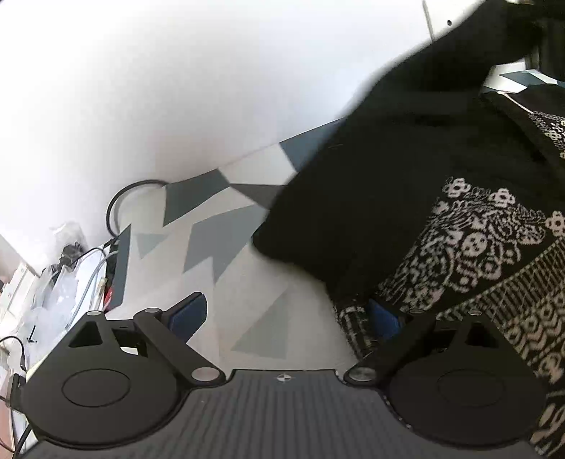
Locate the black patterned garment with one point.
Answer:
(408, 195)

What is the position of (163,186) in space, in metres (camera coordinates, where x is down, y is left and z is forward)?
(-0.068, 0.187, 0.396)

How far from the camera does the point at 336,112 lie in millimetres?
373

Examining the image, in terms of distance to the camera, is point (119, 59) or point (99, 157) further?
point (99, 157)

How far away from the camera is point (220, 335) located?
19.6 centimetres

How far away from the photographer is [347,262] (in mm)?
168

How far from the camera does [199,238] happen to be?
294 millimetres

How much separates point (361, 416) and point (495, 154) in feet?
0.825

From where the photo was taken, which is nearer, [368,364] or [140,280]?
[368,364]

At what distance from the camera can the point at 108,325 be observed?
79 millimetres

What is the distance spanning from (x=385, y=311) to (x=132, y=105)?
15.31 inches

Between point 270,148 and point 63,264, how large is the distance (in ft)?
1.444

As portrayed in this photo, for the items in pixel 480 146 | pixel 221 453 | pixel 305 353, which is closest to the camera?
pixel 221 453

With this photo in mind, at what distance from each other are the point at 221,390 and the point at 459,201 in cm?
19.3

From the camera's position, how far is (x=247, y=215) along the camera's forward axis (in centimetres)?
28.8

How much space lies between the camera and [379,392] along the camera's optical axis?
0.171ft

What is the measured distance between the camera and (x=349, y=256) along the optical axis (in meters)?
0.169

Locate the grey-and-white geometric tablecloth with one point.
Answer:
(246, 253)

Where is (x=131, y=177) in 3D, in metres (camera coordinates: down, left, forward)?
(-0.083, 0.239, 0.377)
